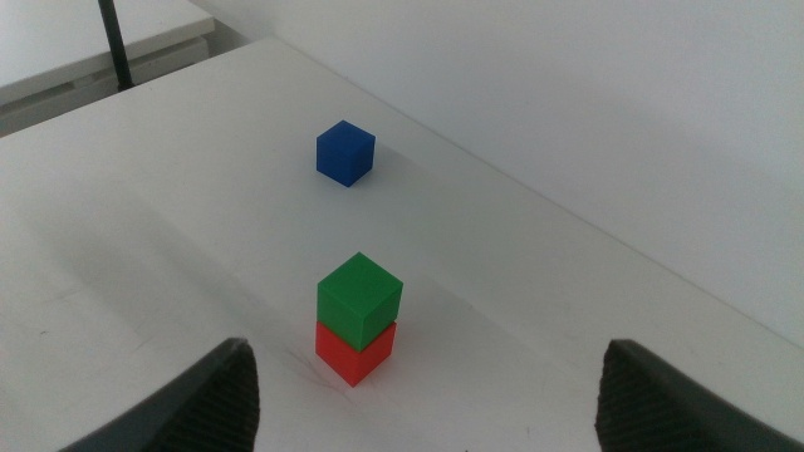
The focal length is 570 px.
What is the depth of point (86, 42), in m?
0.83
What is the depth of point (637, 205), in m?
0.66
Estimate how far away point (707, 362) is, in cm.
58.9
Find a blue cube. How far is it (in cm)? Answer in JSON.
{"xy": [344, 152], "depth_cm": 67.1}
